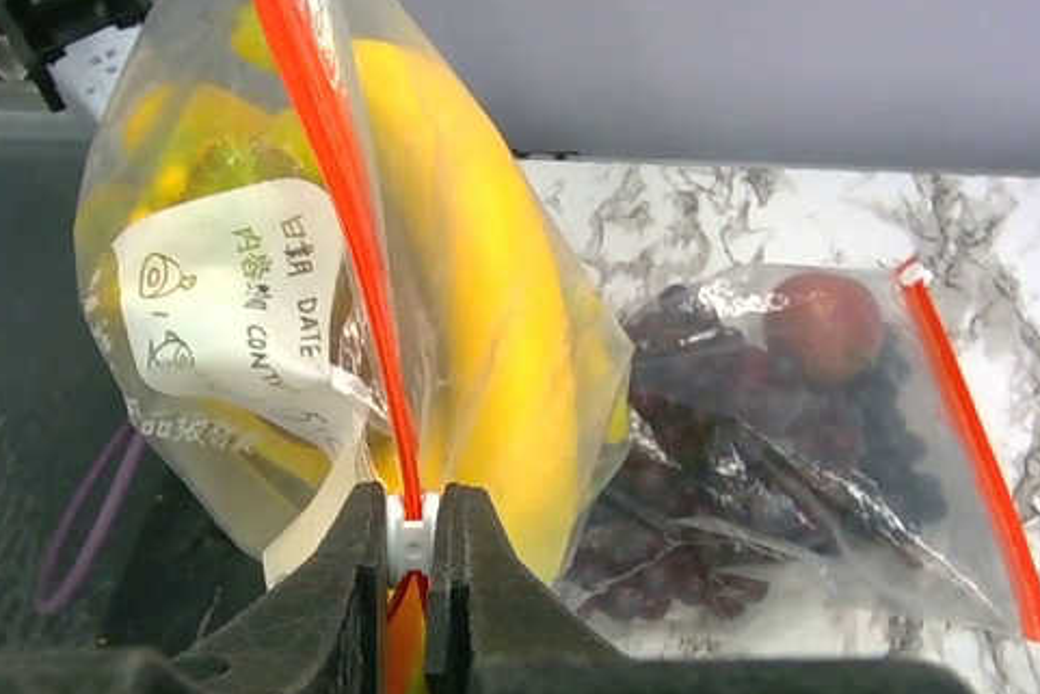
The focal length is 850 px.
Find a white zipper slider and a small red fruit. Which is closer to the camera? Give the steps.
White zipper slider: pixel (414, 535), depth ≈ 13.2 cm
Small red fruit: pixel (824, 323), depth ≈ 42.0 cm
Compare the depths: 13.2 < 42.0
Closer: white zipper slider
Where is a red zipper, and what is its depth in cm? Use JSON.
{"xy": [331, 154], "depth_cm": 14.0}
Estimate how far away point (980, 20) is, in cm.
53.8
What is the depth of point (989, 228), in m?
0.56
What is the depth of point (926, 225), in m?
0.57
